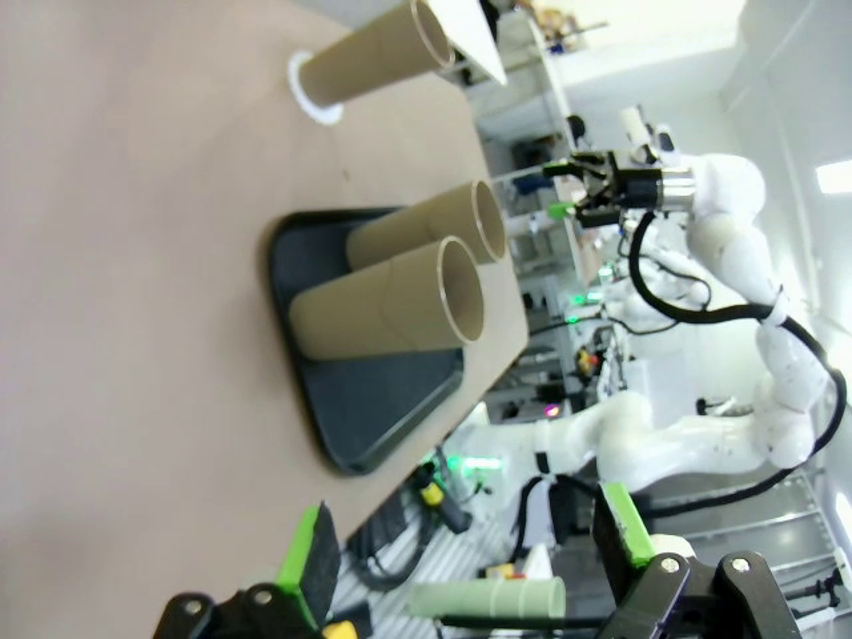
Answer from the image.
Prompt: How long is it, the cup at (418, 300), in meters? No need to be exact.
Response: 0.17 meters

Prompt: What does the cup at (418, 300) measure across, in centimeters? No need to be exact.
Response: 7 centimeters

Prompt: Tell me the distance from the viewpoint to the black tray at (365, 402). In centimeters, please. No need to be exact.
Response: 50 centimeters

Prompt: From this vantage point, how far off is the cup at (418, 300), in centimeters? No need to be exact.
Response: 35 centimeters

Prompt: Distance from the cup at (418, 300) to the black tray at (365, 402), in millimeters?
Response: 192 millimeters

